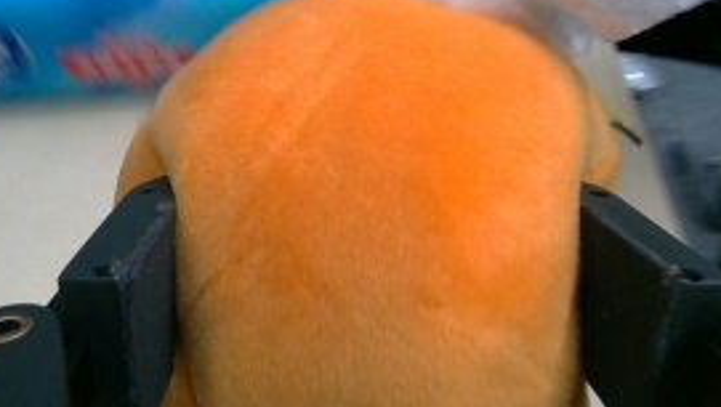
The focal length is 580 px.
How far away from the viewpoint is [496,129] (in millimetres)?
82

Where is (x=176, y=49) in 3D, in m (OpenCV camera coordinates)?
(-0.087, -0.073, 0.265)

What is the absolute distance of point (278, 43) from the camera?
88 mm

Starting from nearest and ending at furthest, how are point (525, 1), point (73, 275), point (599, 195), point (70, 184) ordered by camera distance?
point (73, 275)
point (599, 195)
point (525, 1)
point (70, 184)

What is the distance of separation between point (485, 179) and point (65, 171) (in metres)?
0.220

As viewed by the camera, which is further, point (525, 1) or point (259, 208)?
point (525, 1)

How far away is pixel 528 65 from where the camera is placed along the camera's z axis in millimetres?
90

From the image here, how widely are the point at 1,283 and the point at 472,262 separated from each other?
0.194m

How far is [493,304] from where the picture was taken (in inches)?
2.95

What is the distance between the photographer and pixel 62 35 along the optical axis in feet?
0.799

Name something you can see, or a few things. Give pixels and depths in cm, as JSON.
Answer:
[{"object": "orange plush toy", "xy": [376, 254], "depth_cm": 7.4}]

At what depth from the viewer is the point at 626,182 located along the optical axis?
293 mm

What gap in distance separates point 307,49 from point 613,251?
0.052m

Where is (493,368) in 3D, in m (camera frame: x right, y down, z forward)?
(0.016, 0.020, 0.074)

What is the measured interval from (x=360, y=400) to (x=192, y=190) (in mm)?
36

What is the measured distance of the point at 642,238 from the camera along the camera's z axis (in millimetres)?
77

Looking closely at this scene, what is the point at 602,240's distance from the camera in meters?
0.082

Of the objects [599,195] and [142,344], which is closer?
[142,344]
